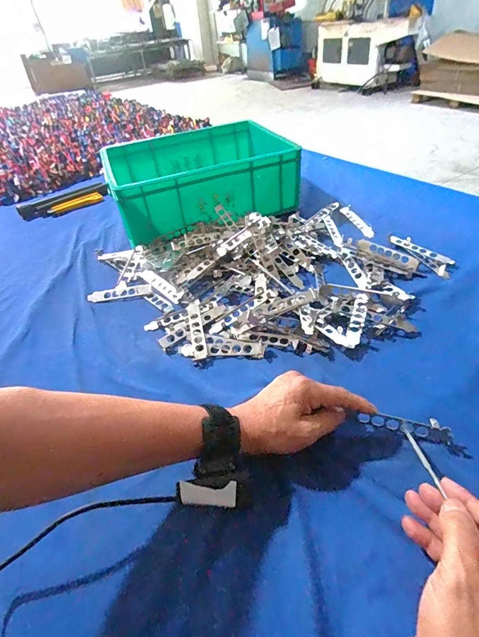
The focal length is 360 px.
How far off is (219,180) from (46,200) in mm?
594

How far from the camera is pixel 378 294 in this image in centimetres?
54.4

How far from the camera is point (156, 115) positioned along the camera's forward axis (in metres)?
1.663

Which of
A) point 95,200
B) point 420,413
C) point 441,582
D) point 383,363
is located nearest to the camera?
point 441,582

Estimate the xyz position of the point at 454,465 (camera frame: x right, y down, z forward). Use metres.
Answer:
(0.221, 0.149, 0.376)

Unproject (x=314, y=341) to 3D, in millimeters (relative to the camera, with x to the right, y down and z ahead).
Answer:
(106, 31, 505)

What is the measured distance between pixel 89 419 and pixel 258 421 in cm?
15.9

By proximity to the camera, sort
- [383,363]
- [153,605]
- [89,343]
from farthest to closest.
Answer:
[89,343] > [383,363] > [153,605]

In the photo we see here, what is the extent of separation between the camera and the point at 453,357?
0.472 m

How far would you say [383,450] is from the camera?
0.387 metres

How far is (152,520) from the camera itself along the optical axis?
0.365 m

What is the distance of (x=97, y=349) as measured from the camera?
554 mm

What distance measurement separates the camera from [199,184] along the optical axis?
0.709 m

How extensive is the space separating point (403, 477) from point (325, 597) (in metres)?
0.131

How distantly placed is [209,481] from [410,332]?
1.117 ft

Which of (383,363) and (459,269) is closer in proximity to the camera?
(383,363)

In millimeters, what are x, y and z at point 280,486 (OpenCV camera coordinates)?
(40, 164, 365)

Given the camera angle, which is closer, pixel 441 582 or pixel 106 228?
pixel 441 582

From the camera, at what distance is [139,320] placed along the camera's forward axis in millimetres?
589

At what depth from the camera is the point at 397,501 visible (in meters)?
0.352

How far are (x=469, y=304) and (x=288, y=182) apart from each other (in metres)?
0.443

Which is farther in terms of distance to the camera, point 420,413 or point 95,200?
point 95,200

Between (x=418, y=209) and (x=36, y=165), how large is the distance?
1.206 m
